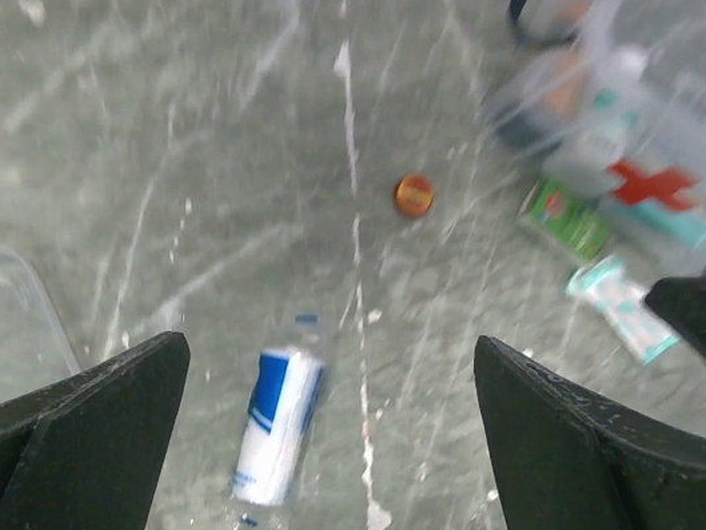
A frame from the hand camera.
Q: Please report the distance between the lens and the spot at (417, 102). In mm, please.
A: Somewhere near 352 mm.
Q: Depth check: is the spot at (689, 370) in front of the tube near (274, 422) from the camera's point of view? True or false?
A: false
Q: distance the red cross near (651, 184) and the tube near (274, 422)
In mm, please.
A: Roughly 262 mm.
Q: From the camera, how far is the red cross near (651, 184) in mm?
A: Depth: 317 mm.
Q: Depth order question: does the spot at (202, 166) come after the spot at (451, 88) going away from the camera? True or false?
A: false
